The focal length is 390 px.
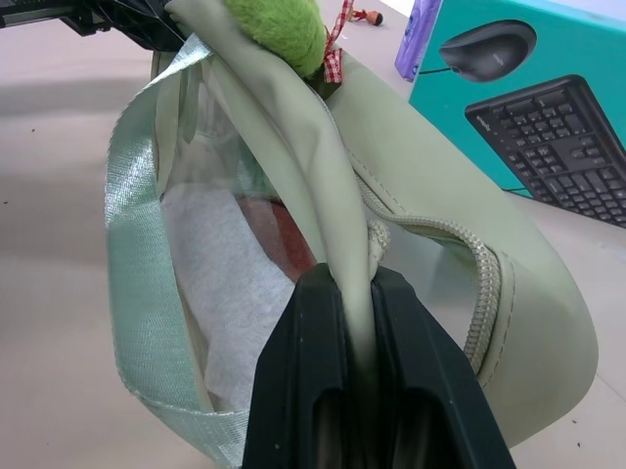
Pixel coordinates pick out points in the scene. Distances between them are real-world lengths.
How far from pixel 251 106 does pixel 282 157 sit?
0.024 metres

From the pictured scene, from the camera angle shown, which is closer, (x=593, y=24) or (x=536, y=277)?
(x=536, y=277)

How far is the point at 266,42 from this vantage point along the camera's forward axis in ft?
0.377

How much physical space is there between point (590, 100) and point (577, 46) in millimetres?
46

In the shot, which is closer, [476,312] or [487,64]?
[476,312]

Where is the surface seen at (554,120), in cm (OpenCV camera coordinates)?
(20.6, -9.4, 31.9)

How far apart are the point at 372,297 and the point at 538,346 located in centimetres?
4.0

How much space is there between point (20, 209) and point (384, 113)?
272mm

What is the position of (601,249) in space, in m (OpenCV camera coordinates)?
(0.261, 0.014, 0.340)

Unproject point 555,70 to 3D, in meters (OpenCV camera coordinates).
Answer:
(0.189, -0.124, 0.292)

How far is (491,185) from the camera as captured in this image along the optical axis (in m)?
0.112

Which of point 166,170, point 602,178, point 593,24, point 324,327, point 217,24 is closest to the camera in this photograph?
point 324,327

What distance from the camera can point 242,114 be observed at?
5.15 inches

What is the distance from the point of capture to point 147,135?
17.4cm

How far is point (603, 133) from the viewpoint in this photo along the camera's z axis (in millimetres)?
312

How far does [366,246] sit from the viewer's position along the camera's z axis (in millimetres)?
83

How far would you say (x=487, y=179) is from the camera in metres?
0.114

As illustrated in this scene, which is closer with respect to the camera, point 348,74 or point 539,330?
point 539,330

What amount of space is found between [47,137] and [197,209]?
0.758 feet

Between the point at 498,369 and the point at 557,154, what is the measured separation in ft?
1.088

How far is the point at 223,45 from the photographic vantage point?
124mm

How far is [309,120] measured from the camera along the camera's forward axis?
0.103m

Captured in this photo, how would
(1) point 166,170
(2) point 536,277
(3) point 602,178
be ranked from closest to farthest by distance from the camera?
(2) point 536,277 → (1) point 166,170 → (3) point 602,178
